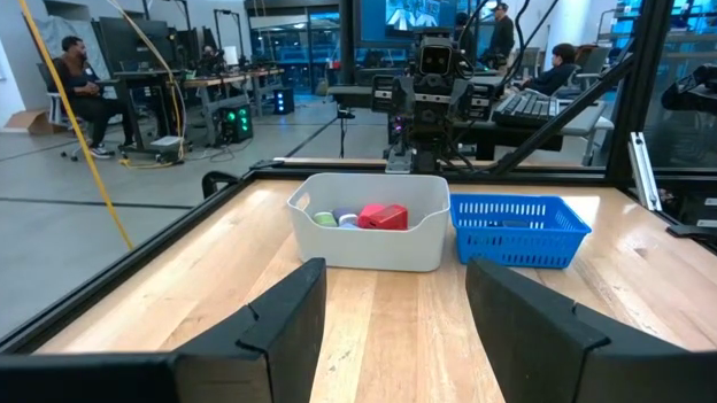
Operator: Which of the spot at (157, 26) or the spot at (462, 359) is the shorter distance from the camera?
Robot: That's the spot at (462, 359).
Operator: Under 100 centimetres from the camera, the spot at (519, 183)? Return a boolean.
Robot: true
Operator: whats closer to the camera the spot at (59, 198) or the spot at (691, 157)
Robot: The spot at (691, 157), it seems.
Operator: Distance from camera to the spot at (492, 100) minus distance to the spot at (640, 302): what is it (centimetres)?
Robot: The spot at (492, 100) is 17.7 centimetres farther back.
